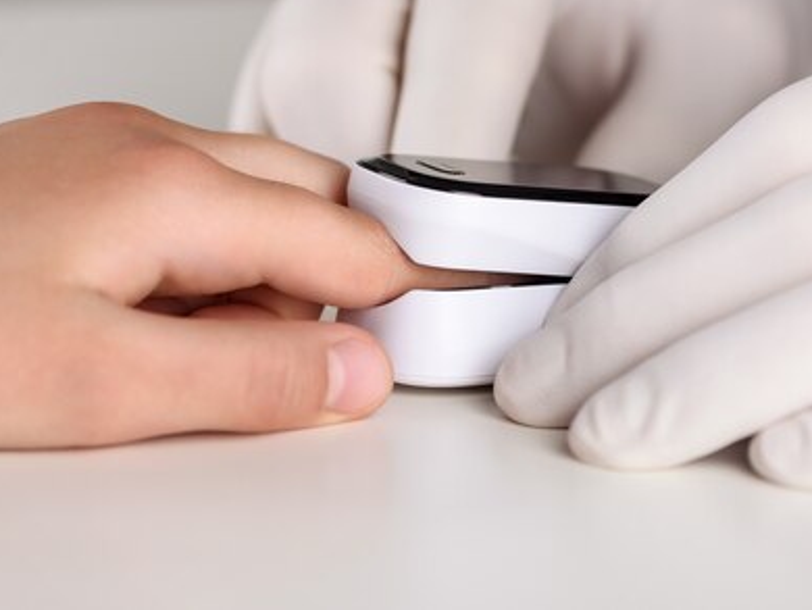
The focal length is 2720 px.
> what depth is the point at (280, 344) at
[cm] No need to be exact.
Looks like 46 centimeters.
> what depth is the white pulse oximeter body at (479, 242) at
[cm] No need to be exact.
Looks like 48 centimeters.
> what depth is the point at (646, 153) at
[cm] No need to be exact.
Looks like 60 centimeters.
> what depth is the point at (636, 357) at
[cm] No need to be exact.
Looks like 46 centimeters.
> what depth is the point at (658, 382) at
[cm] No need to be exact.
Looks like 45 centimeters.
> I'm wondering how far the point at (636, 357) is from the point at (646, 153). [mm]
My estimate is 148 millimeters.
